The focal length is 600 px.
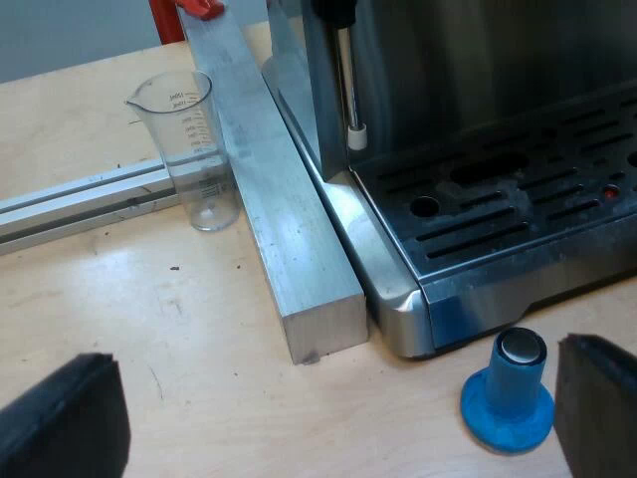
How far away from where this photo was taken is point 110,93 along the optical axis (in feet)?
2.07

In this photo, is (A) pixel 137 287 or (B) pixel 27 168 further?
(B) pixel 27 168

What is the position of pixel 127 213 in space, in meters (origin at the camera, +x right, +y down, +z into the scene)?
(-0.162, -0.033, 0.493)

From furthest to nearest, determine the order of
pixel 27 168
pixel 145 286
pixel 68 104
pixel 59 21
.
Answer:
pixel 59 21, pixel 68 104, pixel 27 168, pixel 145 286

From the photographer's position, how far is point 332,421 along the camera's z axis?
355 millimetres

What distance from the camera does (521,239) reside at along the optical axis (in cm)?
36.3

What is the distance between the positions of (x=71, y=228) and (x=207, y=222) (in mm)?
113

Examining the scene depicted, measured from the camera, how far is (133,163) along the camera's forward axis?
0.54m

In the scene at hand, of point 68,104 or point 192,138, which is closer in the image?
point 192,138

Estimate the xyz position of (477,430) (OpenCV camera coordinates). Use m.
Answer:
(0.082, 0.096, 0.331)

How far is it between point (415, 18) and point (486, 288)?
0.17m

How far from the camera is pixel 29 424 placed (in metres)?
0.08

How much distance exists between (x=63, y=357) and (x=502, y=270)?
0.953 feet

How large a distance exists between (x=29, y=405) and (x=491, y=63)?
1.259 feet

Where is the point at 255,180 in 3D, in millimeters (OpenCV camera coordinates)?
(-51, -53, 434)

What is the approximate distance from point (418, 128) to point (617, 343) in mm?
188

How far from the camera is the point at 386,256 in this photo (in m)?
0.37

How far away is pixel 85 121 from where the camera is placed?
598 mm

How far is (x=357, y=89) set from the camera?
0.38 metres

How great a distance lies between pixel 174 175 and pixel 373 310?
17.9cm

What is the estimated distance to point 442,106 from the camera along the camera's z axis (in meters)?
0.41

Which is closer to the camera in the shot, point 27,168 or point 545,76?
point 545,76

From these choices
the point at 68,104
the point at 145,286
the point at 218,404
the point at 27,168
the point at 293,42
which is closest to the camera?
the point at 218,404
